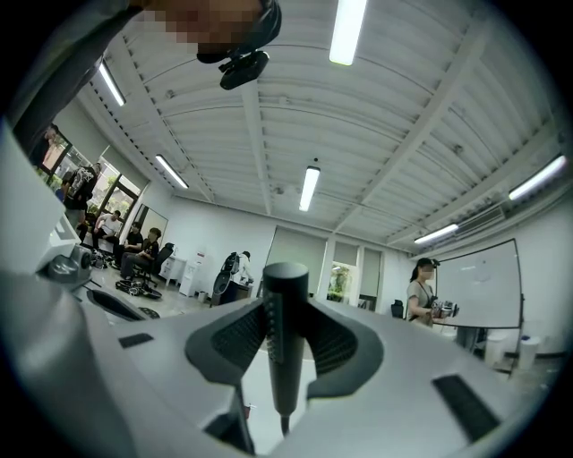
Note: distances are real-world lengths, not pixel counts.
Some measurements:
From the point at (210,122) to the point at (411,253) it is 599 cm.
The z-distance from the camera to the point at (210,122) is 156 cm.
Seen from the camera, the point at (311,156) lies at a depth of 187 cm.
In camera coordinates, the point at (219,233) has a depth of 362 cm.
